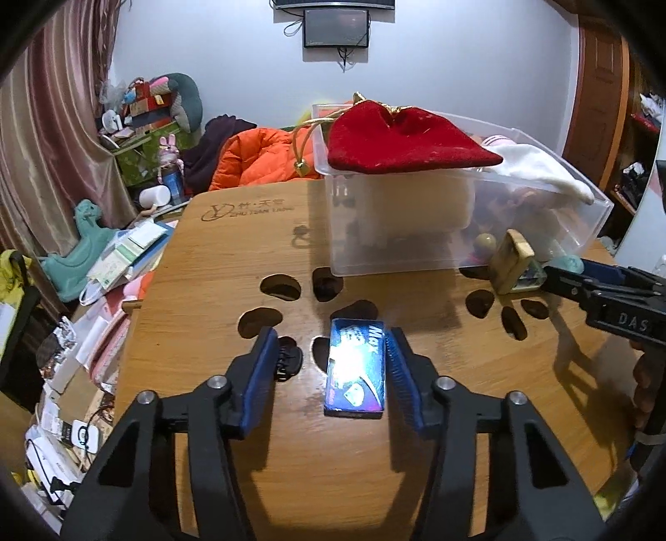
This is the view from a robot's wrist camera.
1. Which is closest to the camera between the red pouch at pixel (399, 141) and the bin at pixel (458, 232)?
the red pouch
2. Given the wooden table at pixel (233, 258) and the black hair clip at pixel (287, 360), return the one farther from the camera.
the wooden table
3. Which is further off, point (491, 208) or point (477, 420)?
point (491, 208)
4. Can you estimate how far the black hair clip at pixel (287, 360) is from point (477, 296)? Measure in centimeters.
12.3 cm
